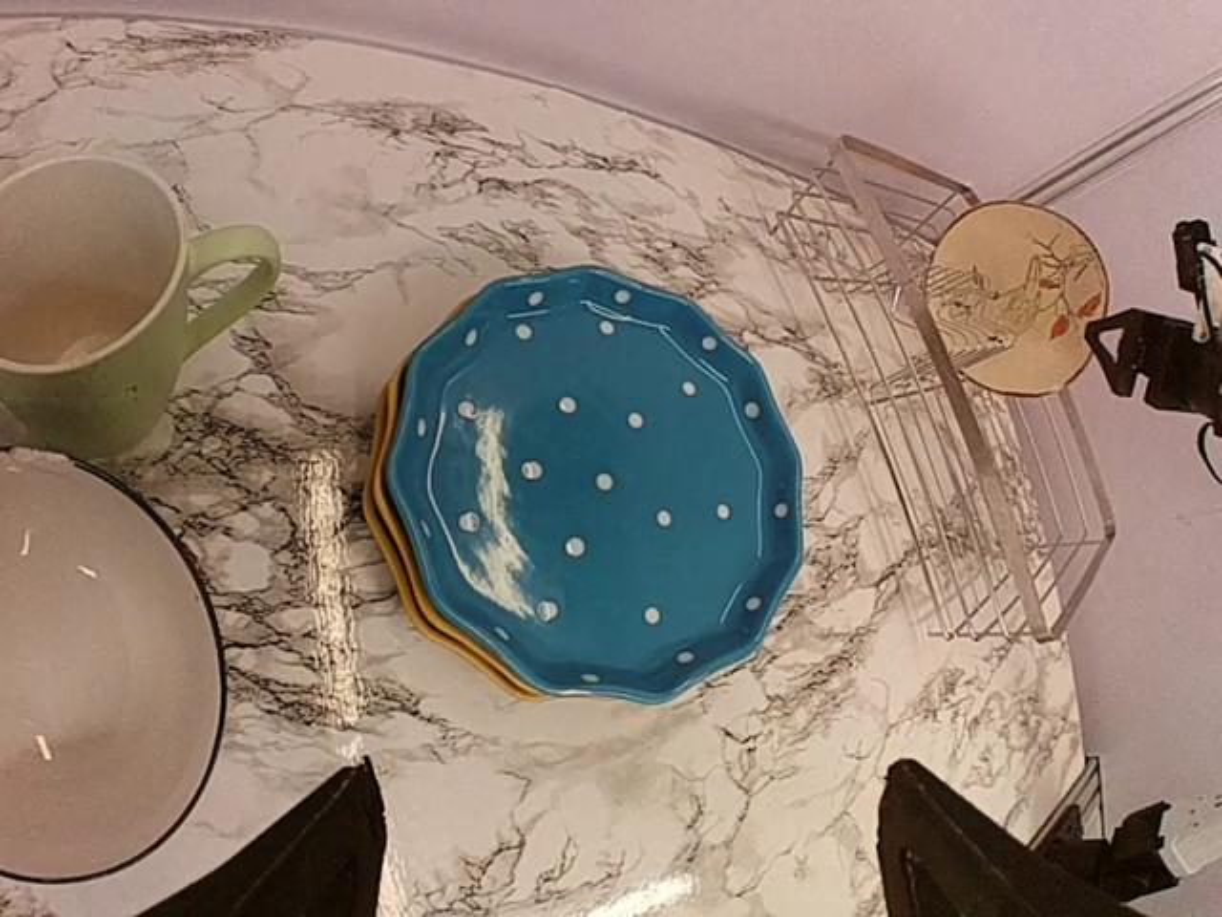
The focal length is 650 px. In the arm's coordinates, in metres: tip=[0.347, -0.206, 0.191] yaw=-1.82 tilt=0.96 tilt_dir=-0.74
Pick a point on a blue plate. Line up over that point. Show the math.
Blue plate: pixel (596, 469)
Going straight down, the gripper lands at: (383, 743)
Error right in the image ≈ 0.075 m
Error up in the image ≈ 0.121 m
Image right, in the arm's axes = (cos(yaw), sin(yaw)) = (cos(-1.82), sin(-1.82)) = (-0.247, -0.969)
Image up, in the arm's axes = (-sin(yaw), cos(yaw)) = (0.969, -0.247)
Move = error right × image right + error up × image up = 0.075 × (-0.247, -0.969) + 0.121 × (0.969, -0.247) = (0.099, -0.103) m
Goal = tip + move = (0.347, -0.206) + (0.099, -0.103) = (0.446, -0.309) m
Length of the move = √(0.099² + (-0.103)²) = 0.143 m
Lined up already (within 0.02 m)? 0.143 ≥ 0.02, so no
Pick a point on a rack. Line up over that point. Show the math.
Rack: pixel (1003, 497)
Going straight down, the gripper lands at: (383, 743)
Error right in the image ≈ 0.349 m
Error up in the image ≈ 0.135 m
Image right, in the arm's axes = (cos(yaw), sin(yaw)) = (cos(-1.82), sin(-1.82)) = (-0.247, -0.969)
Image up, in the arm's axes = (-sin(yaw), cos(yaw)) = (0.969, -0.247)
Move = error right × image right + error up × image up = 0.349 × (-0.247, -0.969) + 0.135 × (0.969, -0.247) = (0.045, -0.372) m
Goal = tip + move = (0.347, -0.206) + (0.045, -0.372) = (0.392, -0.578) m
Length of the move = √(0.045² + (-0.372)²) = 0.375 m
Lined up already (within 0.02 m)? 0.375 ≥ 0.02, so no
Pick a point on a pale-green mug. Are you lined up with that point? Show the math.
Pale-green mug: pixel (100, 258)
Going straight down, the gripper lands at: (383, 743)
Error right in the image ≈ -0.147 m
Error up in the image ≈ 0.153 m
Image right, in the arm's axes = (cos(yaw), sin(yaw)) = (cos(-1.82), sin(-1.82)) = (-0.247, -0.969)
Image up, in the arm's axes = (-sin(yaw), cos(yaw)) = (0.969, -0.247)
Move = error right × image right + error up × image up = -0.147 × (-0.247, -0.969) + 0.153 × (0.969, -0.247) = (0.185, 0.105) m
Goal = tip + move = (0.347, -0.206) + (0.185, 0.105) = (0.532, -0.101) m
Length of the move = √(0.185² + 0.105²) = 0.213 m
Lined up (within 0.02 m)? 0.213 ≥ 0.02, so no
